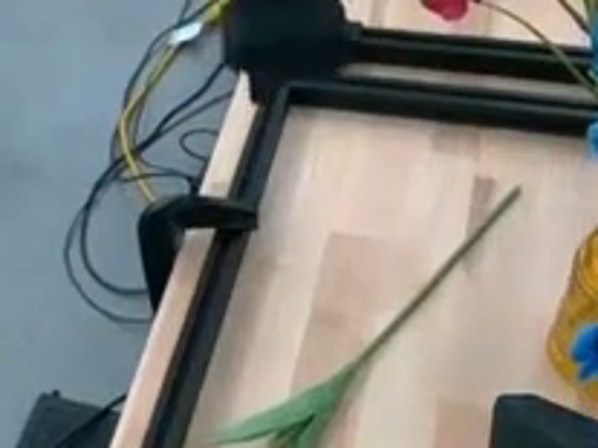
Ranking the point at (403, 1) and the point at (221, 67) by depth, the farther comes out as the point at (221, 67).
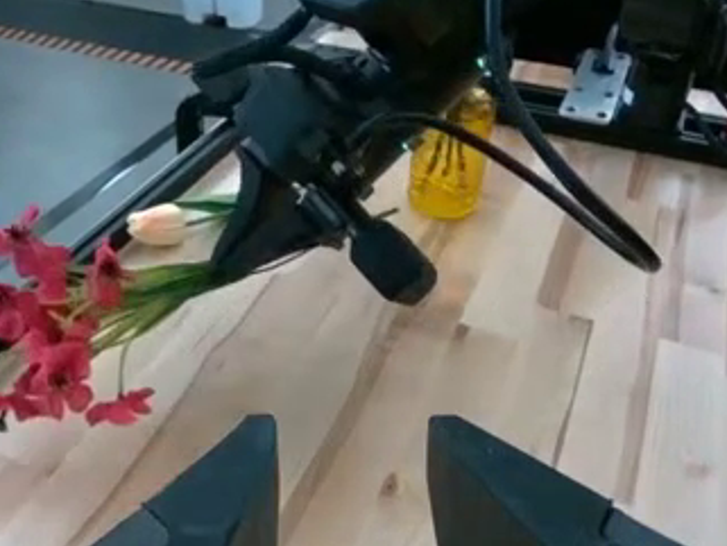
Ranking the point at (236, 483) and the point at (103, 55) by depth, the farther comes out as the point at (103, 55).
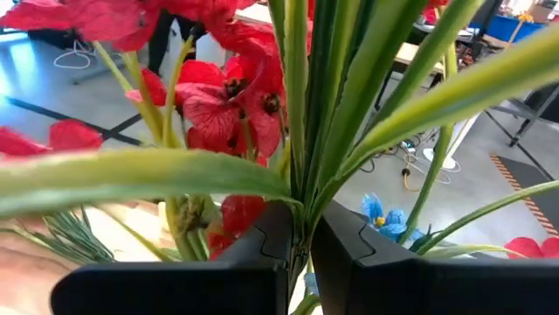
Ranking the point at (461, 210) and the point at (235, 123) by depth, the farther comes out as the point at (461, 210).
